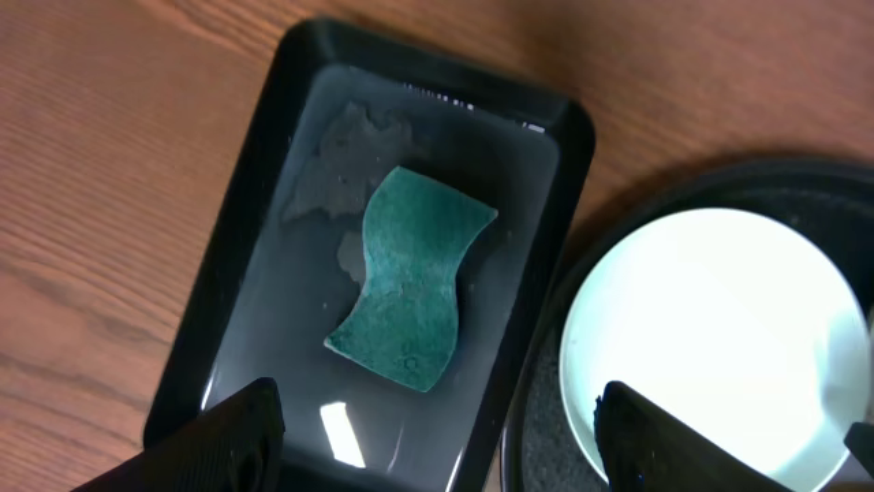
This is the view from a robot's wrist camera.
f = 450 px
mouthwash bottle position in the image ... not found
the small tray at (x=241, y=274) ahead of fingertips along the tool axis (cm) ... 17.1
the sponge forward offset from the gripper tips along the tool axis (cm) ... 14.9
